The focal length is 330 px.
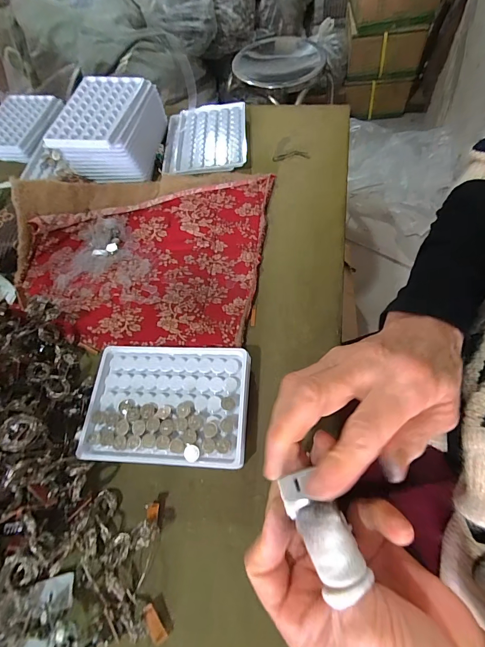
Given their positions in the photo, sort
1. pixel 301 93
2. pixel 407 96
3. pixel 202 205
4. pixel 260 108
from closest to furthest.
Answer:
pixel 202 205, pixel 260 108, pixel 301 93, pixel 407 96

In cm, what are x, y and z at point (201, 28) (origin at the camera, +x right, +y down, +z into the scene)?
(-15.1, -108.8, 118.9)

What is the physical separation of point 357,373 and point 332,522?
7.7 cm

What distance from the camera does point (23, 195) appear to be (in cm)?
35.3

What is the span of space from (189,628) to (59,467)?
14.5cm

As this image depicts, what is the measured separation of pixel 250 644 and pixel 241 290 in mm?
266

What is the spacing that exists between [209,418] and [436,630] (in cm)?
17.3

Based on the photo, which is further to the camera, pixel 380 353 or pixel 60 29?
pixel 60 29

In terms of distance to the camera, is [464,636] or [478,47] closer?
[464,636]

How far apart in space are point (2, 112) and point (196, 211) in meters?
0.399

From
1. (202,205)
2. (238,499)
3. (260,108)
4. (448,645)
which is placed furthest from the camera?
(260,108)

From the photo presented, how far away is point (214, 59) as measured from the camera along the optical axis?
1339 mm

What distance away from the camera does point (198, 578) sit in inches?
9.37

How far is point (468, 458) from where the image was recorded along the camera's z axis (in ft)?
0.635

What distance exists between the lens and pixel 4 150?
46.7cm

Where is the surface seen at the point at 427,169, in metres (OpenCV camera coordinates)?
(0.654, -0.544, 1.145)

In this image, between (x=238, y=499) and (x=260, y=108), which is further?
(x=260, y=108)

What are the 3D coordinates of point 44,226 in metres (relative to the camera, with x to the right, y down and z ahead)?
(-0.218, -0.107, 0.362)

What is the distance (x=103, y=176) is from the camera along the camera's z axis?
416 mm

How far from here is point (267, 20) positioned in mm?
1277

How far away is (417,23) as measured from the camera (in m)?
1.245

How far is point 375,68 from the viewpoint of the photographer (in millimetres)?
1397

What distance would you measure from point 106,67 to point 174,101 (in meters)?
0.306
